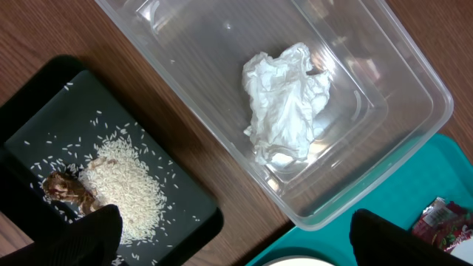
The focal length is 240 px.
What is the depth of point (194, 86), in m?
0.30
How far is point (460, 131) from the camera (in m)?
0.33
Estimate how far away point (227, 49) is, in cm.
30.2
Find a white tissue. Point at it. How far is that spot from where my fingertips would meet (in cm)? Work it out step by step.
Where the fingertips would meet: pixel (234, 218), depth: about 9.5 cm
White tissue: pixel (288, 92), depth: about 26.1 cm
Ahead = object depth - fingertip depth = 26.1 - 9.5 = 16.6 cm
Right of the fingertips: about 5.7 cm
Down from the fingertips: about -7.8 cm
Distance = sqrt(ahead^2 + right^2 + down^2) = sqrt(16.6^2 + 5.7^2 + (-7.8)^2) = 19.2 cm
